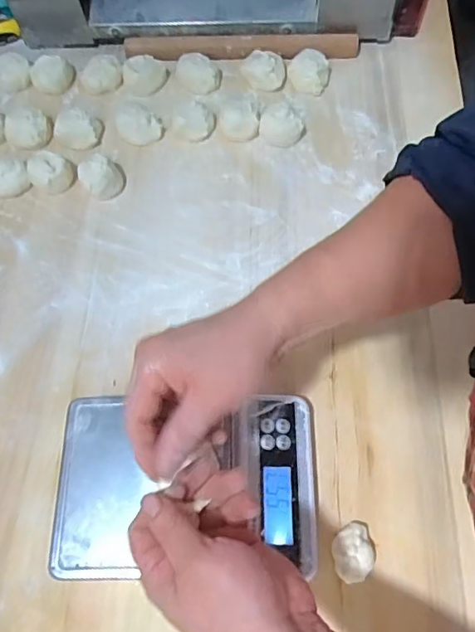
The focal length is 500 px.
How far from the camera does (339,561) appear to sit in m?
0.412

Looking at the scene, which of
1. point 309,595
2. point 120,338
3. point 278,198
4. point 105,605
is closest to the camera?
point 309,595

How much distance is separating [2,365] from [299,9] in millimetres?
567

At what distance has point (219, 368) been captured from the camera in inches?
11.60

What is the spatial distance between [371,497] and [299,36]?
0.563 metres

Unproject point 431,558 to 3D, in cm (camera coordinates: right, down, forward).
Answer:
(16.2, 20.3, 41.8)

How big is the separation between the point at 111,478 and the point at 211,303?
0.202 m

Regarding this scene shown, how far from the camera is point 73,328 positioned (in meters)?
0.520

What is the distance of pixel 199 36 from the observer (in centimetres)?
65.5

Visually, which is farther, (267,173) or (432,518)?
(267,173)

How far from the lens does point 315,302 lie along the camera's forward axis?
0.309m

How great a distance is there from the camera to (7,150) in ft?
2.022

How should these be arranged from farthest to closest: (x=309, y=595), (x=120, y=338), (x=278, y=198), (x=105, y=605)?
(x=278, y=198) > (x=120, y=338) > (x=105, y=605) > (x=309, y=595)

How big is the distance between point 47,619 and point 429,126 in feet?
2.138

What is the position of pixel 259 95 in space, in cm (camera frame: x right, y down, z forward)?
(2.8, -28.5, 64.5)

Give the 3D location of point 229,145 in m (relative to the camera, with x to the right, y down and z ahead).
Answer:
(-0.010, -0.208, 0.610)

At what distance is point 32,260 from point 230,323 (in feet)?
1.116

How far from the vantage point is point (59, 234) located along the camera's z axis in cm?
56.6

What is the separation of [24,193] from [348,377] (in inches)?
16.69

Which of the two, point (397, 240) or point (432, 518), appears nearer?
point (397, 240)

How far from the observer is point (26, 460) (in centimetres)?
47.2

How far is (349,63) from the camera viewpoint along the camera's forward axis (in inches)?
25.67

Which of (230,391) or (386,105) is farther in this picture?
(386,105)
